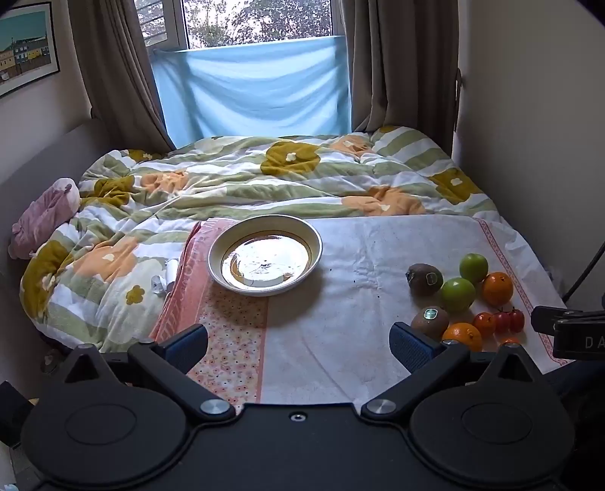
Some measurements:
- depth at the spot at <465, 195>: 90.0 centimeters
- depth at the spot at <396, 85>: 113.5 centimeters
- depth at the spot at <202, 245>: 54.9 centimeters
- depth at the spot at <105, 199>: 98.7 centimeters
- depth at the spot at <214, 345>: 38.8 centimeters
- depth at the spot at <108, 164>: 115.2 centimeters
